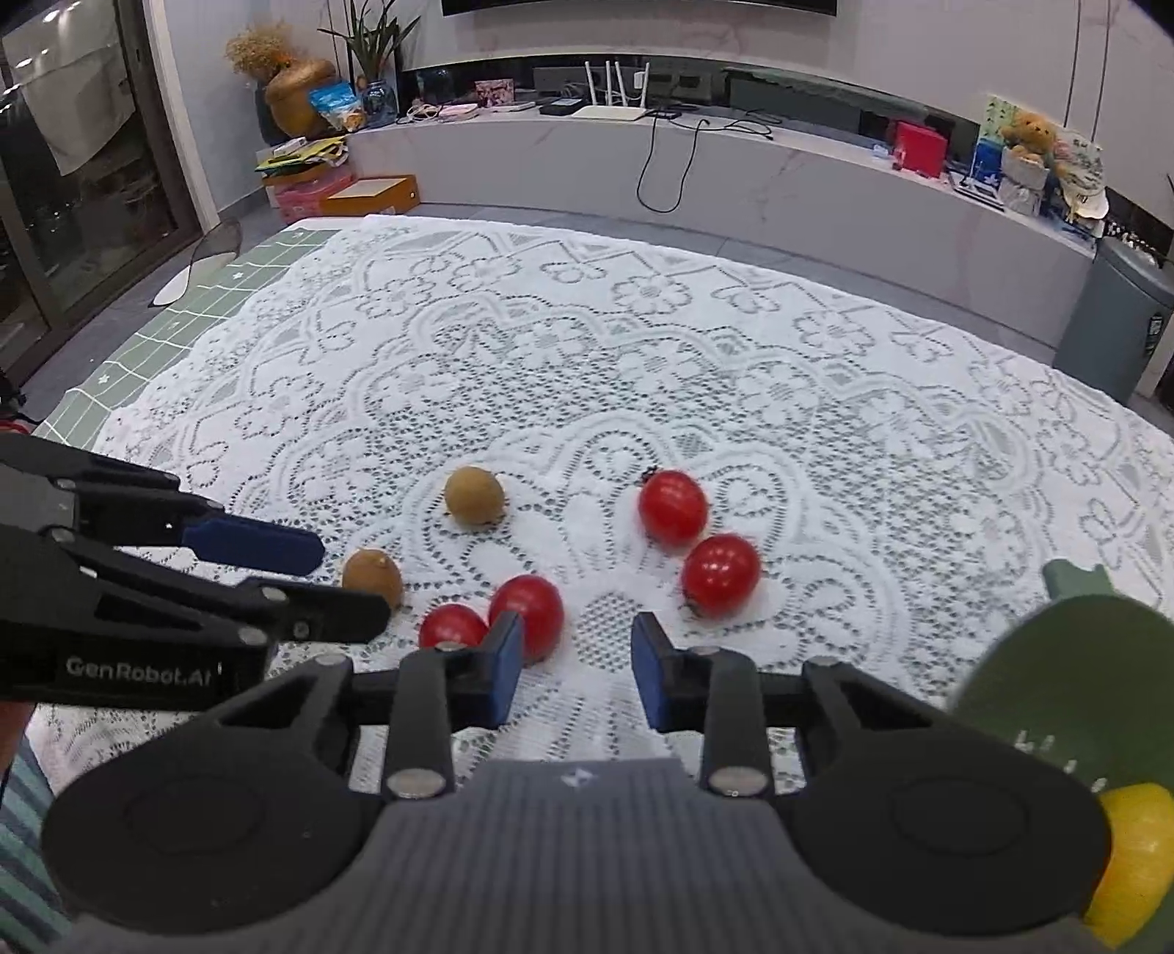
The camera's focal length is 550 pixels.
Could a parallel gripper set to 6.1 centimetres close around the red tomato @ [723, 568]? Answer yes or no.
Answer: Yes
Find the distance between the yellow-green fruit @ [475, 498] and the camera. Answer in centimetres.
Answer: 24.7 centimetres
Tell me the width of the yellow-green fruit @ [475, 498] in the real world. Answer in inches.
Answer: 1.1 inches
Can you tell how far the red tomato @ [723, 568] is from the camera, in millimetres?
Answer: 208 millimetres
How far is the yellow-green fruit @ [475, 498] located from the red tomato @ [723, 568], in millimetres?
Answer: 113 millimetres
